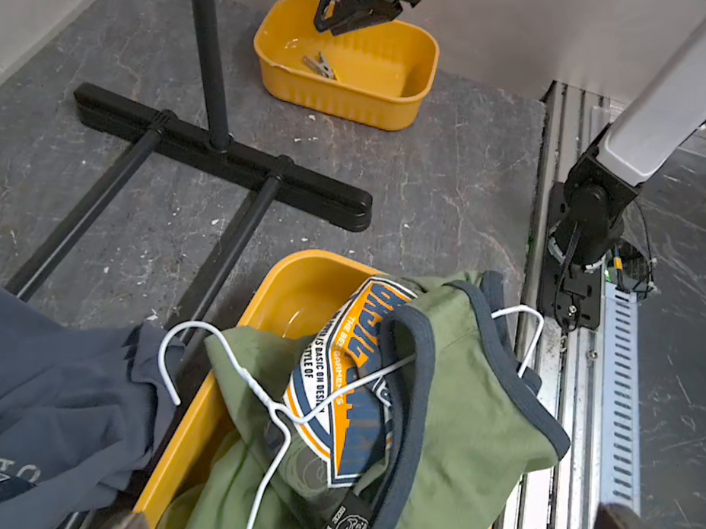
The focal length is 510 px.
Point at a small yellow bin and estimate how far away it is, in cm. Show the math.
Location: (383, 60)
Edge pixels: (255, 37), (430, 86)
Size in pixels = √((430 − 255)² + (86 − 37)²) = 182 px
Physical size ≈ 25.9 cm
Depth = focal length × physical size / size in pixels = 510 × 25.9 / 182 = 72.6 cm
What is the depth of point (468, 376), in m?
0.370
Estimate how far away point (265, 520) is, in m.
0.369
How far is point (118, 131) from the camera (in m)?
0.634
